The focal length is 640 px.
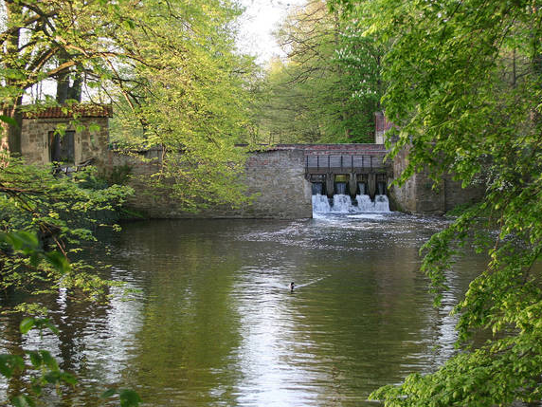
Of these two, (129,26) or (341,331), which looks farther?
(341,331)

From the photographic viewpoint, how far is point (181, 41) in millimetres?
13404

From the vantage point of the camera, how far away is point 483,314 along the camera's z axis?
463 centimetres

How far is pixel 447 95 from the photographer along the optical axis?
4389 mm

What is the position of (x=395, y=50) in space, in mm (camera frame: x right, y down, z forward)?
(932, -1140, 4761)

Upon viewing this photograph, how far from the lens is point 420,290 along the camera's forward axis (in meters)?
11.7

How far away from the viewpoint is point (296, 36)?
1337 inches

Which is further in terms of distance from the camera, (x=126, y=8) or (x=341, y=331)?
(x=126, y=8)

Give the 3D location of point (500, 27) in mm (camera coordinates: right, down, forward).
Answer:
(1521, -1160, 4206)

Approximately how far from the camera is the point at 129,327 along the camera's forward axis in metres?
9.28

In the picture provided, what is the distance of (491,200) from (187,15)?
12761 millimetres

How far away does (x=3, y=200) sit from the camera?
6.64 m

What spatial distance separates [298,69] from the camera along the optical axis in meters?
34.9

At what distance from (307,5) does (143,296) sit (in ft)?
82.0

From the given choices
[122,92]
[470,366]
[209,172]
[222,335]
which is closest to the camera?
[470,366]

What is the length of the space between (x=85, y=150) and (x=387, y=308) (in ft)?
54.3

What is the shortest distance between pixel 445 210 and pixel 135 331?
19.3m

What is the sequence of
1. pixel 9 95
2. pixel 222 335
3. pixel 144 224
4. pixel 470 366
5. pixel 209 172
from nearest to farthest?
pixel 470 366 → pixel 9 95 → pixel 222 335 → pixel 209 172 → pixel 144 224

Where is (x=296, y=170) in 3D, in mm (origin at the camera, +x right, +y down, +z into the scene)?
(1013, -1335, 25696)

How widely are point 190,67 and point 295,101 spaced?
22.7 metres

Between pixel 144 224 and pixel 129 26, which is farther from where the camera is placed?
pixel 144 224

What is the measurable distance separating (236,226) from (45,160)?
23.7ft

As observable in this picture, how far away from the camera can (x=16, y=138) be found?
45.8 feet
